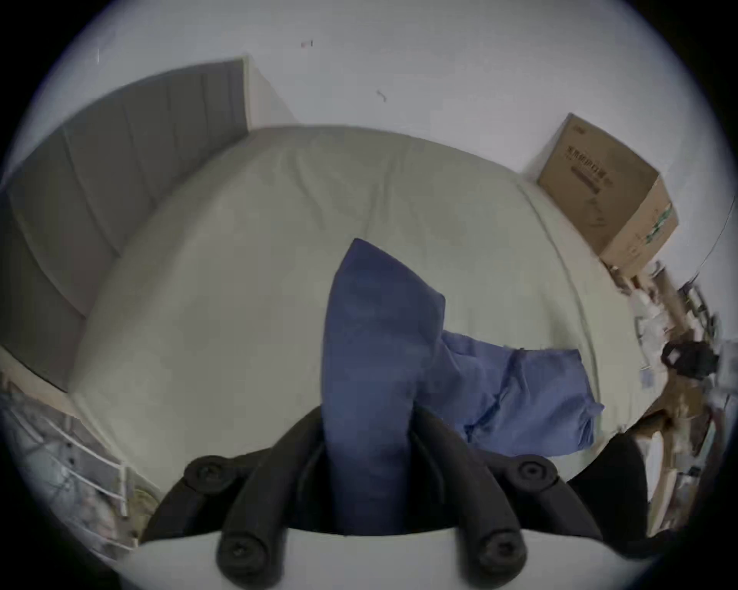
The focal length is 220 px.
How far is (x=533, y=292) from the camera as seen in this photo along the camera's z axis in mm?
335

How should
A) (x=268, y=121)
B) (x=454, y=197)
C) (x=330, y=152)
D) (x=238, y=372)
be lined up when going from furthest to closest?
1. (x=268, y=121)
2. (x=330, y=152)
3. (x=454, y=197)
4. (x=238, y=372)

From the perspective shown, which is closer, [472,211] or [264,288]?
[264,288]

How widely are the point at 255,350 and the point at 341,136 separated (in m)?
0.781

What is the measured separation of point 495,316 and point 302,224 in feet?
1.120

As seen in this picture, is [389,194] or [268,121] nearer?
[389,194]

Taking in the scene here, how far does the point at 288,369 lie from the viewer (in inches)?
8.48

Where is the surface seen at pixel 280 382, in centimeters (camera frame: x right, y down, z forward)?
(-9.4, 9.2, 20.7)

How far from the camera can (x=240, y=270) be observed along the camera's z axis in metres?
0.276

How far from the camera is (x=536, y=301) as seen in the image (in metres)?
0.324

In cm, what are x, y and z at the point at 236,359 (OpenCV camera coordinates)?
(-14.9, 7.2, 21.1)

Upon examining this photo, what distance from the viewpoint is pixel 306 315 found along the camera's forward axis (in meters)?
0.254

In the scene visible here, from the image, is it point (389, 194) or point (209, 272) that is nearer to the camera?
point (209, 272)

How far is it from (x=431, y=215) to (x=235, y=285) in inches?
14.67

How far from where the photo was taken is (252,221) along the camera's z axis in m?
0.336

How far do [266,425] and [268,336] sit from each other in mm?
100

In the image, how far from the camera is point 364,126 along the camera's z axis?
30.53 inches

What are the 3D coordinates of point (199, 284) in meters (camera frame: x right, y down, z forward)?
(-0.244, -0.016, 0.254)

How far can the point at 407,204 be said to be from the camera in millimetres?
420

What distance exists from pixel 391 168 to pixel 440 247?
0.320 m

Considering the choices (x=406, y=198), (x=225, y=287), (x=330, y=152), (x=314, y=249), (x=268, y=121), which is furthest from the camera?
(x=268, y=121)

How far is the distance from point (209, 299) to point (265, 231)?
0.144 m

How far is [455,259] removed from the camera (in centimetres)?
34.6
